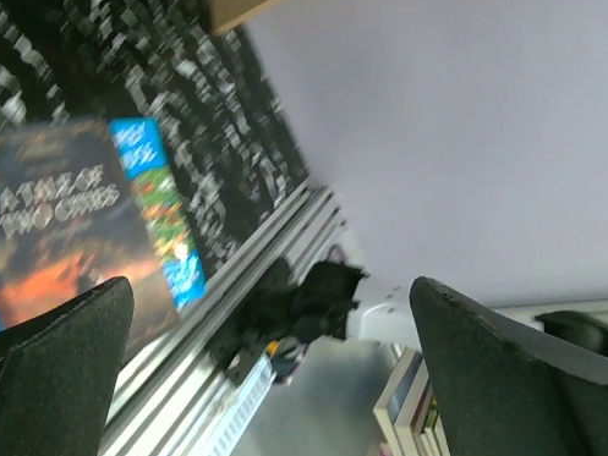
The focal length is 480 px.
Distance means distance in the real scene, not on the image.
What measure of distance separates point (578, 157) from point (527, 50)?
0.17 meters

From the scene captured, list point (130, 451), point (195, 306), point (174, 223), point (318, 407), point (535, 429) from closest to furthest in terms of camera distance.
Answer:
point (535, 429), point (130, 451), point (174, 223), point (195, 306), point (318, 407)

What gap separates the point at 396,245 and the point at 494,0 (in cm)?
42.5

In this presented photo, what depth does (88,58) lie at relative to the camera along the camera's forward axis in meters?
0.48

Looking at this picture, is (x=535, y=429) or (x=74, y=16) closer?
(x=535, y=429)

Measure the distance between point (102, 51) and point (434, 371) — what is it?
1.627 feet

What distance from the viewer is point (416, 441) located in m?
0.77

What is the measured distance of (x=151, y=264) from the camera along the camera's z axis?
444 mm

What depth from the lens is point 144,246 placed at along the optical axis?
0.44 meters

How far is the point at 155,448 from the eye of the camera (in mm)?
465

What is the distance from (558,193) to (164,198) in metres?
0.58

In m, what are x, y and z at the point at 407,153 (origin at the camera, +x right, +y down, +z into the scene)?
(0.168, -0.121, 0.779)

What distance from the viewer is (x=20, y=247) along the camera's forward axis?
1.126 ft

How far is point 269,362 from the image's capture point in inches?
25.12

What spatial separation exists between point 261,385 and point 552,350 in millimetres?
564

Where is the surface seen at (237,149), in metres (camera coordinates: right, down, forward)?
(-0.092, -0.109, 0.661)

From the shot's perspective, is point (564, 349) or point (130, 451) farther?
point (130, 451)

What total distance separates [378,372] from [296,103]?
20.19 inches

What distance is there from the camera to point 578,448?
70mm

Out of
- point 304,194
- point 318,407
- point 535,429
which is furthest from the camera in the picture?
point 304,194

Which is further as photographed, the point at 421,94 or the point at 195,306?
the point at 421,94

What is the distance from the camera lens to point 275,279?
0.66 m

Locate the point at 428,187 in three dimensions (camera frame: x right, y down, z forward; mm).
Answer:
(206, -67, 798)
